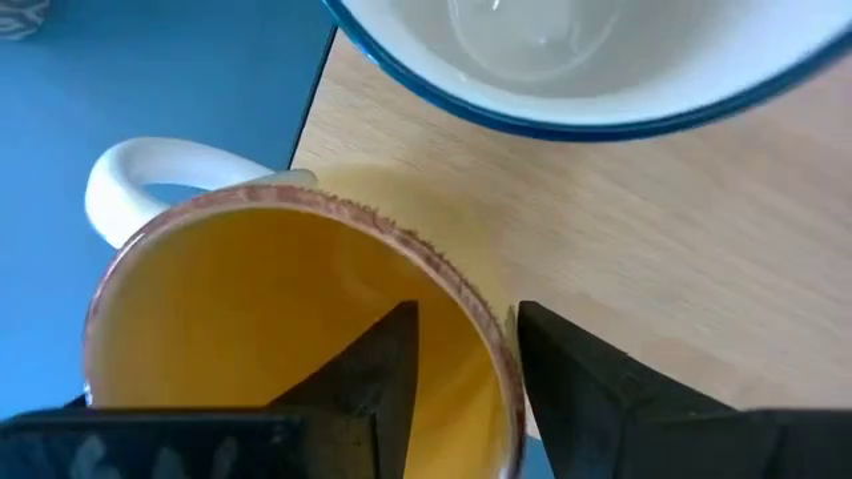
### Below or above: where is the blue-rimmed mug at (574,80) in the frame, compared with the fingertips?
The blue-rimmed mug at (574,80) appears above the fingertips in the frame.

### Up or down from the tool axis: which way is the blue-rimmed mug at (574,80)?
It's up in the gripper's frame.

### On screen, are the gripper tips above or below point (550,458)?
The gripper tips appear above point (550,458) in the picture.

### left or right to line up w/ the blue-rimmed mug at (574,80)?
Going by the photo, right.

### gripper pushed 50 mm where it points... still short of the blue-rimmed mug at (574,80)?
yes

